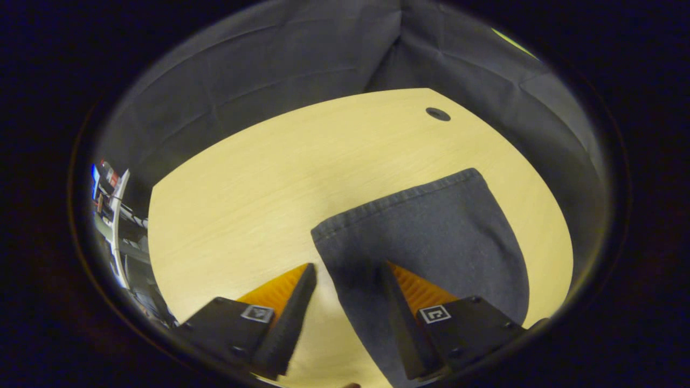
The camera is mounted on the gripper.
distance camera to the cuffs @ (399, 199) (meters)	0.17
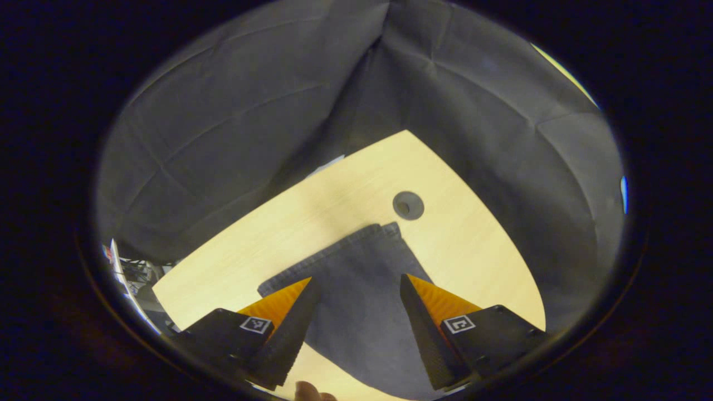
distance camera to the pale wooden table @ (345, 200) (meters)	0.30
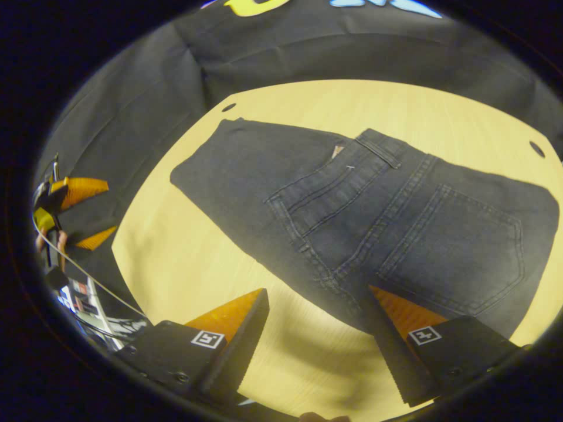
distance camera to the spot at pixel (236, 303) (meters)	0.12
